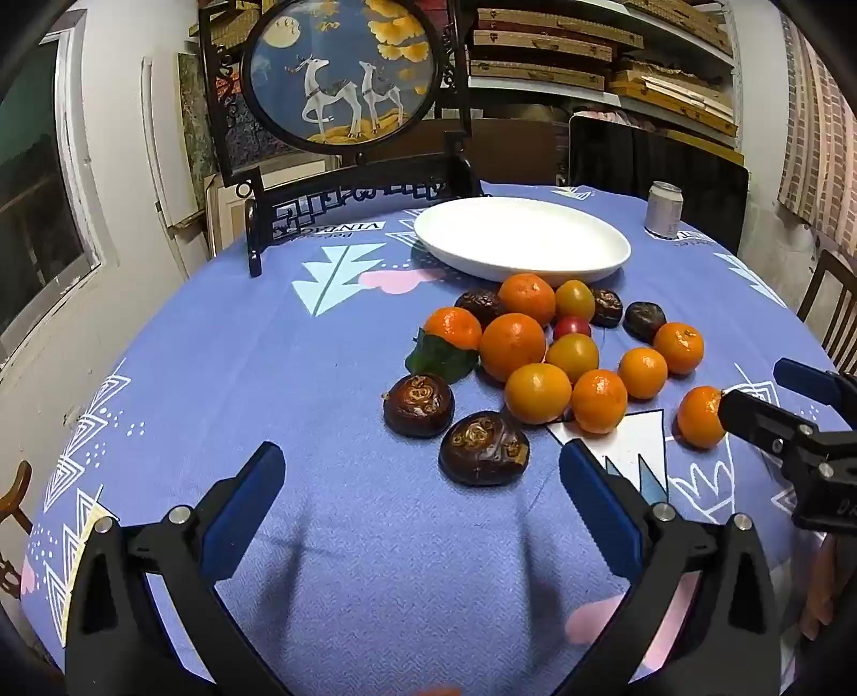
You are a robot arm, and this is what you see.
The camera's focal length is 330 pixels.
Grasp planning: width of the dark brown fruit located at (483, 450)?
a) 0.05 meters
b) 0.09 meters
a
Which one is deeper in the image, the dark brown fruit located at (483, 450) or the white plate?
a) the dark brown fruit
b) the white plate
b
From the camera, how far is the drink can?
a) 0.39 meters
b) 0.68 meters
a
